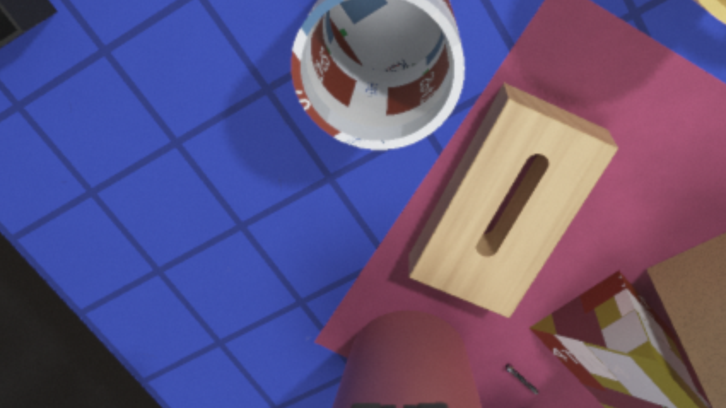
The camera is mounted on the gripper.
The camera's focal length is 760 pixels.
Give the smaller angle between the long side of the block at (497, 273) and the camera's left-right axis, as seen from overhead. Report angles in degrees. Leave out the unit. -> 66
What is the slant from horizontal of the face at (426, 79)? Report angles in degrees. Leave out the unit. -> 88
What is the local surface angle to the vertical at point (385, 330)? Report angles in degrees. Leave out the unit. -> 7
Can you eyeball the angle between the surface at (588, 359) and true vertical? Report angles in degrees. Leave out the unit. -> 40
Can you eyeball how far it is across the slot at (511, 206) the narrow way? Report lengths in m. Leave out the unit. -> 0.01
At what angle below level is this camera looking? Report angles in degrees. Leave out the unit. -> 61
